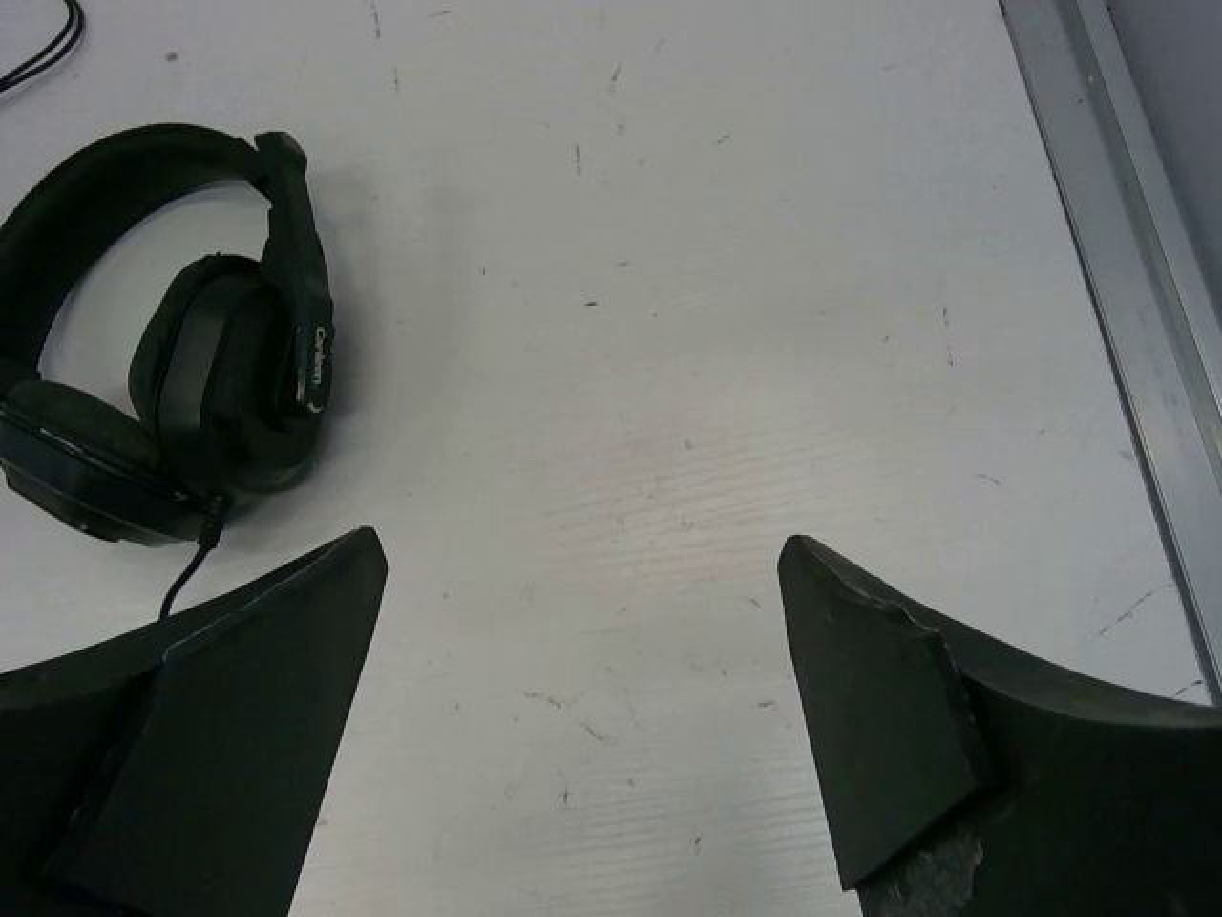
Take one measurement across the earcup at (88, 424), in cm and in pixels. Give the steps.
True size ≈ 1.8 cm
Edges: (78, 445), (101, 401)
Size in the image = √((101 - 78)² + (445 - 401)²) = 50 px
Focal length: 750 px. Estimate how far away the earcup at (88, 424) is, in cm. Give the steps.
Distance from the camera = focal length × true size / size in the image = 750 × 1.8 / 50 = 27.0 cm
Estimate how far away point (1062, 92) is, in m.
0.304
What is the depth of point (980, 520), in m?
0.274
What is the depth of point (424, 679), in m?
0.297
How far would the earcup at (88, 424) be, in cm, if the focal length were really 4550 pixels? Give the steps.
Distance from the camera = focal length × true size / size in the image = 4550 × 1.8 / 50 = 163.8 cm
